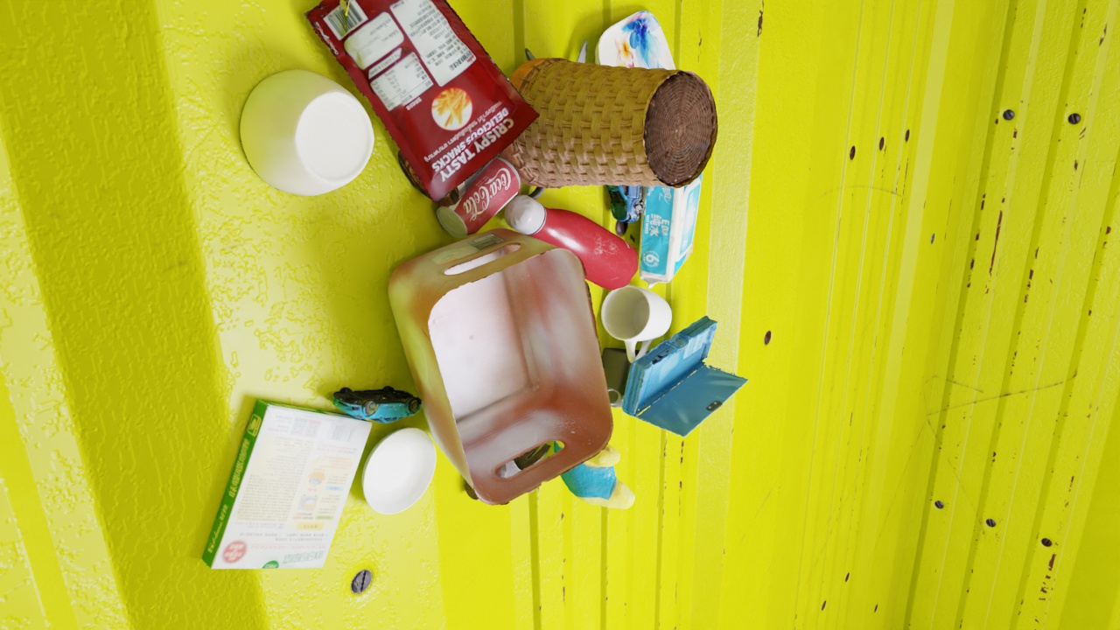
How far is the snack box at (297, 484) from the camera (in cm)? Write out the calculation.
Edges: (312, 409), (258, 569)
True size ≈ 17.4 cm
Size in pixels = sqrt((312 - 258)^2 + (569 - 409)^2) = 169 px
Focal length ≈ 800 px
Distance from the camera = focal length * true size / size in pixels = 800 * 17.4 / 169 = 82.4 cm
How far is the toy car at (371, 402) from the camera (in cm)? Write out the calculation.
Edges: (332, 402), (421, 402)
True size ≈ 9.7 cm
Size in pixels = 421 - 332 = 89 px
Distance from the camera = focal length * true size / size in pixels = 800 * 9.7 / 89 = 87.2 cm
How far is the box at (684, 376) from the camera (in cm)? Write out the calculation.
Edges: (621, 407), (711, 343)
True size ≈ 16.7 cm
Size in pixels = sqrt((711 - 621)^2 + (407 - 343)^2) = 110 px
Distance from the camera = focal length * true size / size in pixels = 800 * 16.7 / 110 = 121.5 cm
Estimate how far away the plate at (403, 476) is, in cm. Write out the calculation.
Edges: (399, 429), (399, 513)
True size ≈ 9.7 cm
Size in pixels = 513 - 429 = 84 px
Distance from the camera = focal length * true size / size in pixels = 800 * 9.7 / 84 = 92.4 cm
